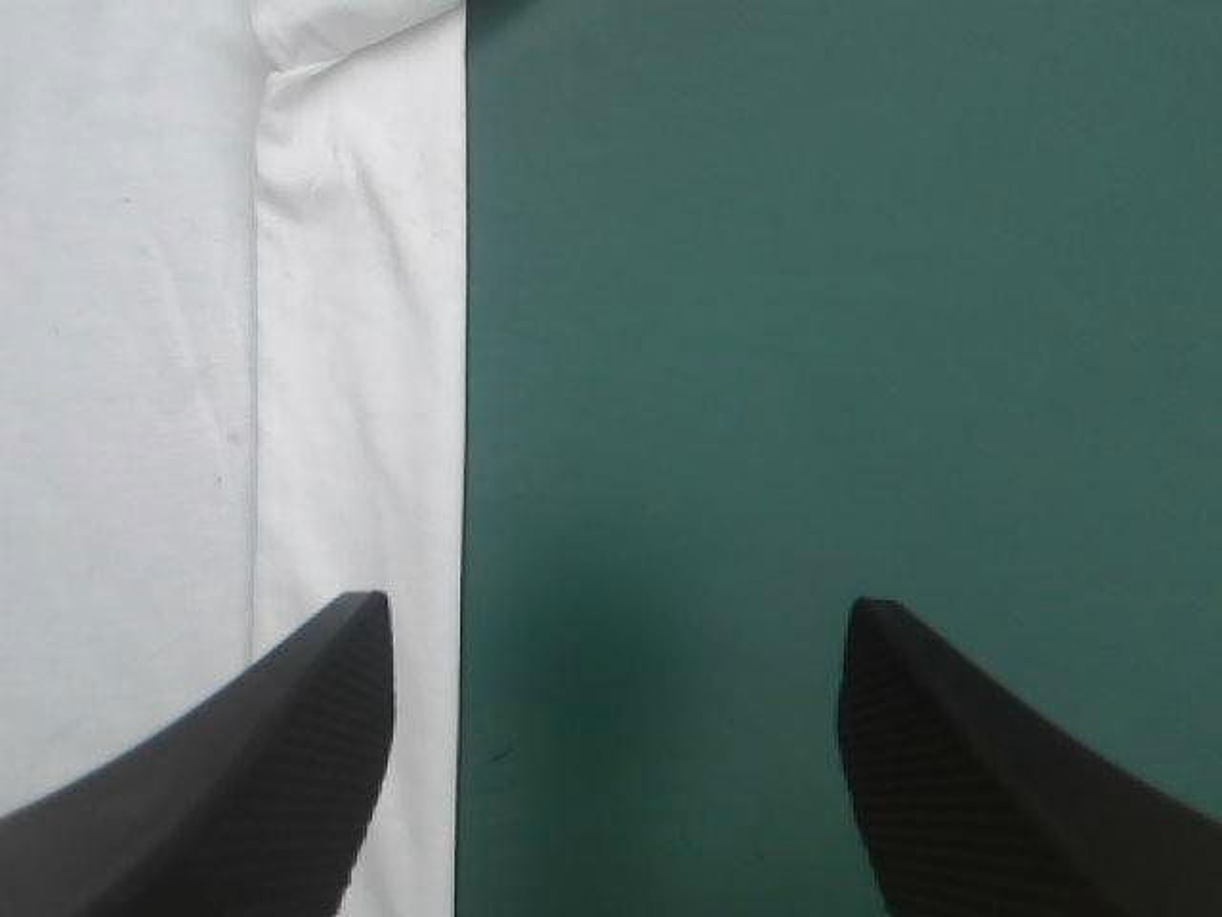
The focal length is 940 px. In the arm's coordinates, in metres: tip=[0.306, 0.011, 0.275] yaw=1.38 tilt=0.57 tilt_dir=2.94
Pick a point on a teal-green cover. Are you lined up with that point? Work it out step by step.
Teal-green cover: pixel (846, 285)
Going straight down, the gripper lands at: (601, 629)
Offset right in the image ≈ 0.086 m
Offset up in the image ≈ 0.121 m
Image right, in the arm's axes = (cos(yaw), sin(yaw)) = (cos(1.38), sin(1.38)) = (0.190, 0.982)
Image up, in the arm's axes = (-sin(yaw), cos(yaw)) = (-0.982, 0.190)
Move = offset right · image right + offset up · image up = 0.086 · (0.190, 0.982) + 0.121 · (-0.982, 0.190) = (-0.102, 0.107) m
Target = tip + move = (0.306, 0.011) + (-0.102, 0.107) = (0.204, 0.118) m
Distance to move = √((-0.102)² + 0.107²) = 0.148 m
Lined up (within 0.02 m)? 0.148 ≥ 0.02, so no
